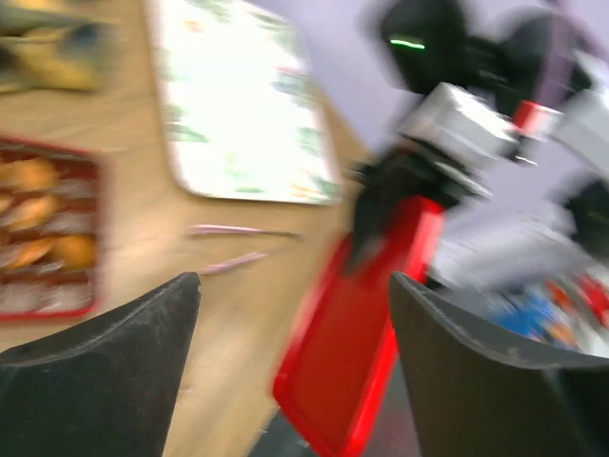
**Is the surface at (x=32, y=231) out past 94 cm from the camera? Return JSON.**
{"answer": false}

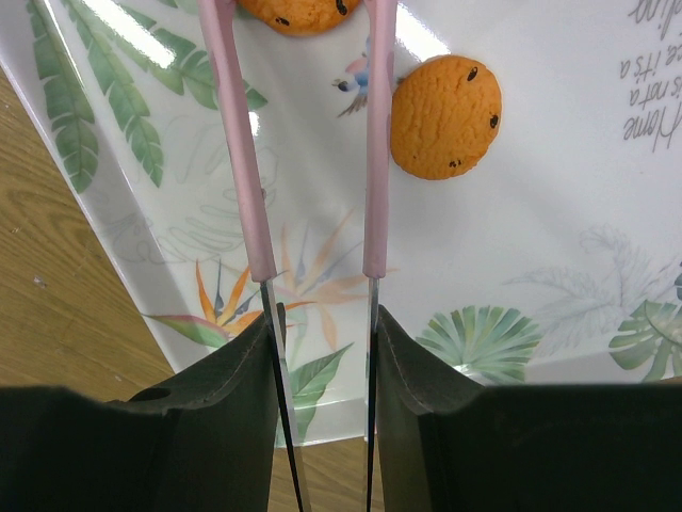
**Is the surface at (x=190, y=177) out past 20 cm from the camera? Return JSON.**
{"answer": false}

